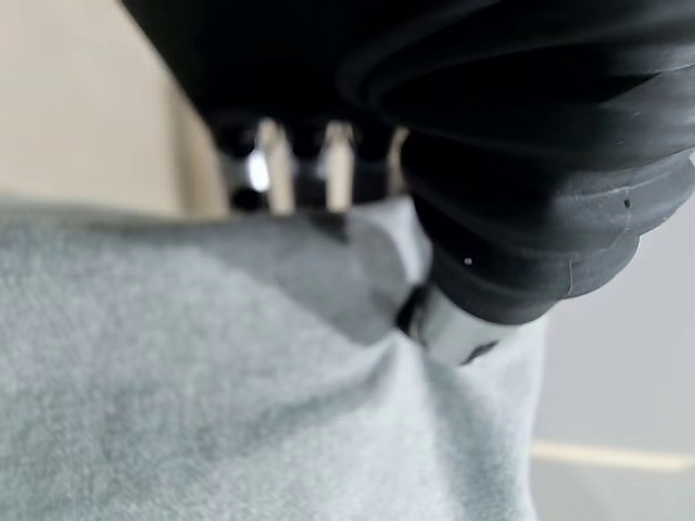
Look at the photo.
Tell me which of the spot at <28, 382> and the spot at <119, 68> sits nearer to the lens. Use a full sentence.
Comparing the spot at <28, 382> and the spot at <119, 68>, the smaller distance from the camera belongs to the spot at <28, 382>.
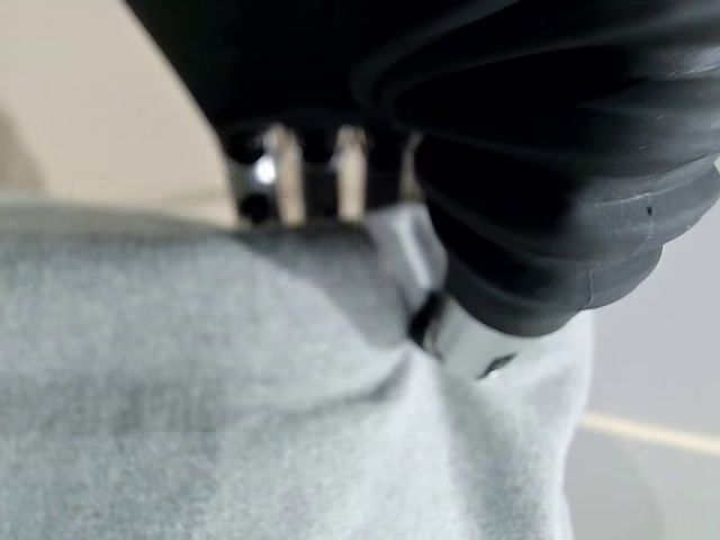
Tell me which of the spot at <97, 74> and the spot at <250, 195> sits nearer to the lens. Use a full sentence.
Comparing the spot at <97, 74> and the spot at <250, 195>, the smaller distance from the camera belongs to the spot at <250, 195>.
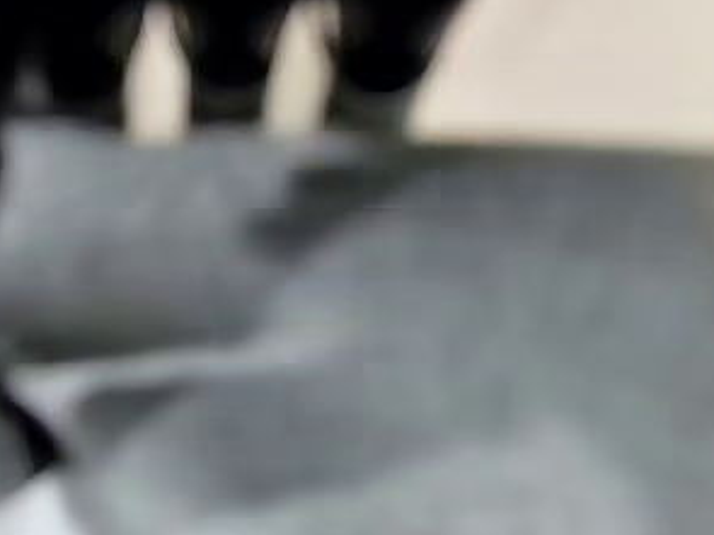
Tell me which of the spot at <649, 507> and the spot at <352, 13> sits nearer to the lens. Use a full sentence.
Comparing the spot at <649, 507> and the spot at <352, 13>, the smaller distance from the camera belongs to the spot at <352, 13>.
